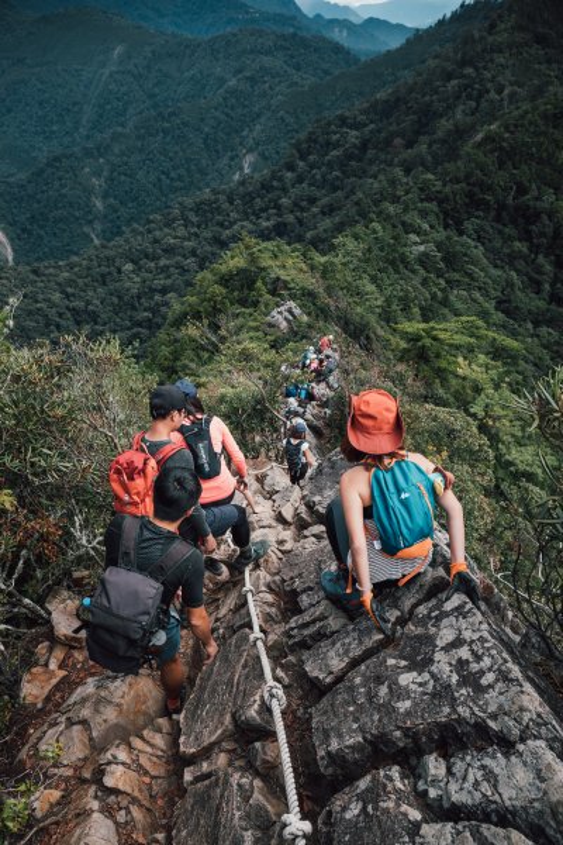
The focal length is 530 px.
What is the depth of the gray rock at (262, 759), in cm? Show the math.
Endpoints: (264, 740), (264, 775)
Physical size ≈ 20.1 cm
Apparent size = 775 - 740 = 35 px
Distance from the camera = focal length × physical size / apparent size = 530 × 20.1 / 35 = 304.4 cm
